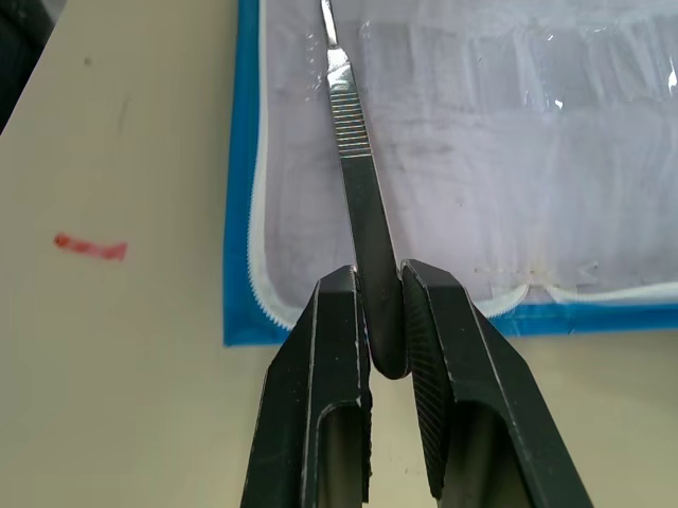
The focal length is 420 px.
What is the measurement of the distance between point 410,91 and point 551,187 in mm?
54

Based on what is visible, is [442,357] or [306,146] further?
[306,146]

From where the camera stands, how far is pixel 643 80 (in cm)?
14.3

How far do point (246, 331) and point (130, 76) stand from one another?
8.7 cm

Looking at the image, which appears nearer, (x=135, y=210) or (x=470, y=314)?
(x=470, y=314)

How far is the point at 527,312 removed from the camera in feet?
0.377

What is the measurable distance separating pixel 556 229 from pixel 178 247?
0.369ft

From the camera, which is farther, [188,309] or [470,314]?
[188,309]

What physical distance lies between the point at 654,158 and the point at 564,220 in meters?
0.042

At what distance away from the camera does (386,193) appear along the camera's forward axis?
0.403ft

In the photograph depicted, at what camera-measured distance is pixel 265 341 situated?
111 millimetres

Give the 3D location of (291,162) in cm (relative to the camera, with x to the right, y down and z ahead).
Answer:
(-1.3, -2.6, 12.2)

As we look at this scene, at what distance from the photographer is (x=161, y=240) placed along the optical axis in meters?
0.117

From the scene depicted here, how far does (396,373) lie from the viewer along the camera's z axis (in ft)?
0.290

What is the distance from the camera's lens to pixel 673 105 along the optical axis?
0.463 ft

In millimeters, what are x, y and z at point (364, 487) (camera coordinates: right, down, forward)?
(4, 37, 65)

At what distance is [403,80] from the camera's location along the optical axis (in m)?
0.133

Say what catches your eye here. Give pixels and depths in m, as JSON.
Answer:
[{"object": "thin silver instrument", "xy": [351, 138], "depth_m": 0.122}]
